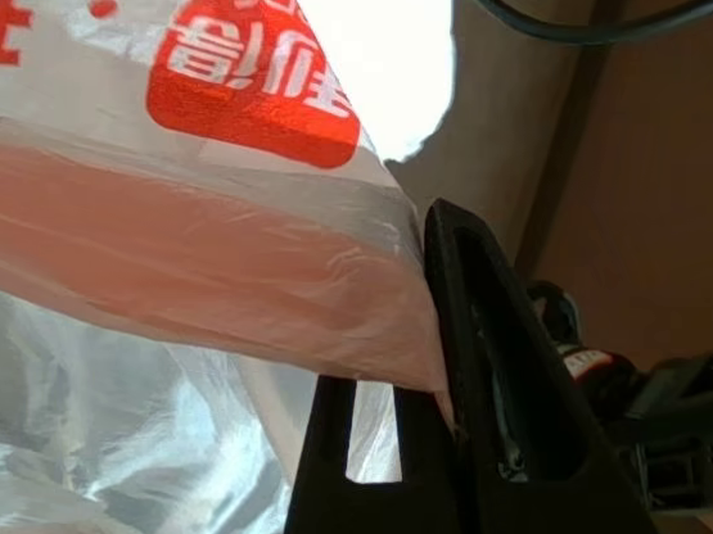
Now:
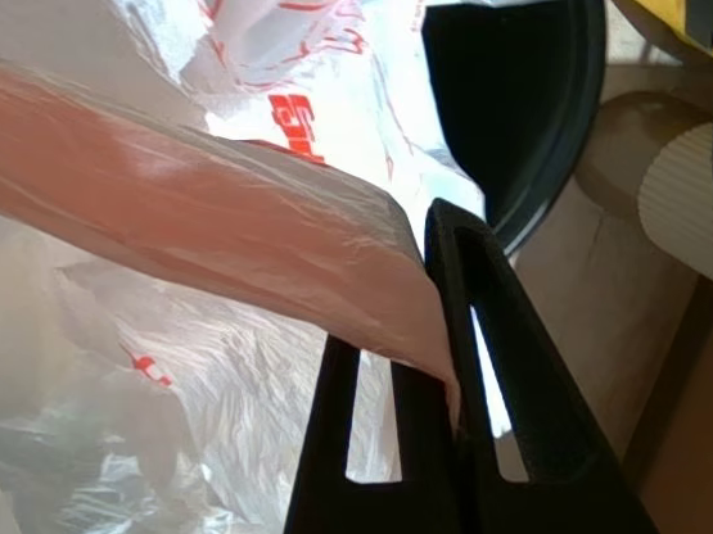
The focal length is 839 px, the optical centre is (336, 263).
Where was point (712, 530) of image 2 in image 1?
[627, 223]
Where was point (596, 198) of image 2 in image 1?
out of view
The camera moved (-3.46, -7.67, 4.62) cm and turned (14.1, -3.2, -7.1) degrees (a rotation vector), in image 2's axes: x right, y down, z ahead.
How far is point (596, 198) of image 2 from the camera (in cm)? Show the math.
Match in image 1: out of view, so can't triangulate
Estimated depth ≈ 92.6 cm
